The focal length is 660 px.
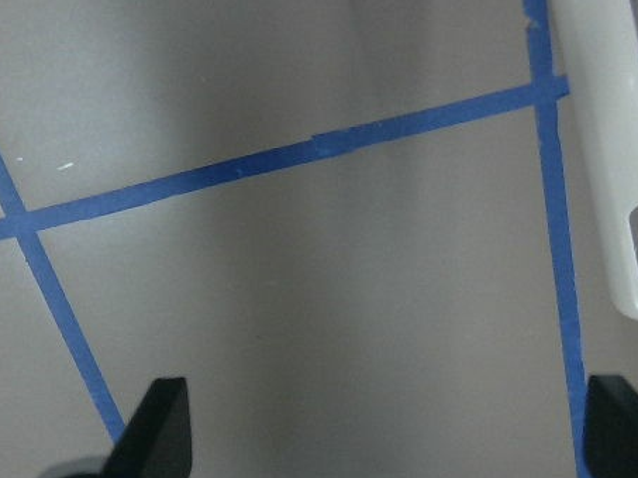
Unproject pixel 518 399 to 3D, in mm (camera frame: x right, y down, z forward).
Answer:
(106, 85, 347)

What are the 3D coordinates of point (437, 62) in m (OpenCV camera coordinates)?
(0.050, -0.074, 0.276)

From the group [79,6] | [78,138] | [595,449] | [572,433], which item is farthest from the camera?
[572,433]

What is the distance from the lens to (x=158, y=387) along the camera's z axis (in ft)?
0.454

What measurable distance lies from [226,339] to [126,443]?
213 mm

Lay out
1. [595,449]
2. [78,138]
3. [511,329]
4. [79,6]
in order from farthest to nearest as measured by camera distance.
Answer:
[511,329] → [78,138] → [79,6] → [595,449]

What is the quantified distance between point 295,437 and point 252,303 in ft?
0.277

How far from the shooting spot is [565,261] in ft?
1.036

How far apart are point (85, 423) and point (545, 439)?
246mm

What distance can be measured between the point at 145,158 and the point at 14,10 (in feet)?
0.251

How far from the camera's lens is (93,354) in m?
0.331

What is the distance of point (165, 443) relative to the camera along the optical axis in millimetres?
121

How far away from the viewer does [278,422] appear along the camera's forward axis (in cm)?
35.0

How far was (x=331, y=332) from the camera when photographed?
1.077ft

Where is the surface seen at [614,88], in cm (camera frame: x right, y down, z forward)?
(9.6, -4.9, 21.1)

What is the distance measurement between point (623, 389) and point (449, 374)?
216 mm

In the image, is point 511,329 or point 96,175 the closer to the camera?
point 96,175

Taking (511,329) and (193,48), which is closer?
(193,48)

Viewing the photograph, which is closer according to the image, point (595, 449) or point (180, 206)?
point (595, 449)

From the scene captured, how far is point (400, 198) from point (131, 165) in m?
0.121

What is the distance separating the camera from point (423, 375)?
1.115 feet

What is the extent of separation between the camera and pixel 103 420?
34.7 cm

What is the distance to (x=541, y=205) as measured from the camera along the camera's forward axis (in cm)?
30.4
